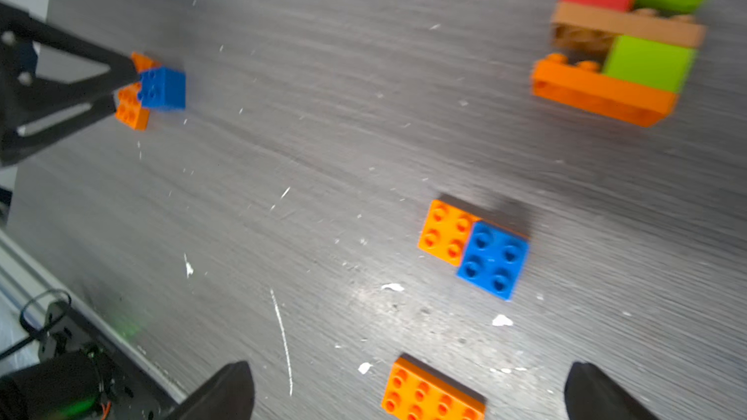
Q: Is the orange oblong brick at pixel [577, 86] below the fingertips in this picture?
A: No.
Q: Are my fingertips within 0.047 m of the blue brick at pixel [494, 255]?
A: no
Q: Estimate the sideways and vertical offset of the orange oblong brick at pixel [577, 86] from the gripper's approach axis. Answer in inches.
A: You'd move 3 in to the right and 2 in up.
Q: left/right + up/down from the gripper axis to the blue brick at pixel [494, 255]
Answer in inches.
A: The sideways and vertical offset from the gripper's axis to the blue brick at pixel [494, 255] is 2 in to the right and 1 in down.
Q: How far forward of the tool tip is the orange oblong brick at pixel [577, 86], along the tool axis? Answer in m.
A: That'd be 0.11 m.
